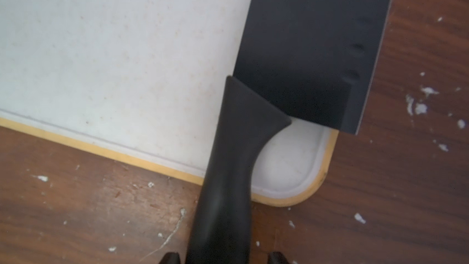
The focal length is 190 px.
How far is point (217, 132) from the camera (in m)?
0.09
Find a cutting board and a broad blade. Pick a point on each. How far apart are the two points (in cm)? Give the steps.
Cutting board: pixel (98, 69), depth ≈ 10.3 cm
Broad blade: pixel (315, 27), depth ≈ 9.1 cm
Difference in the image plane ≈ 11.5 cm
Depth difference = 10.3 − 9.1 = 1.2 cm
Straight-line distance = √(difference in the image plane² + depth difference²) = √(11.5² + 1.2²) = 11.6 cm
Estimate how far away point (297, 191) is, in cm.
10.6
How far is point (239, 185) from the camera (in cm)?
8.7
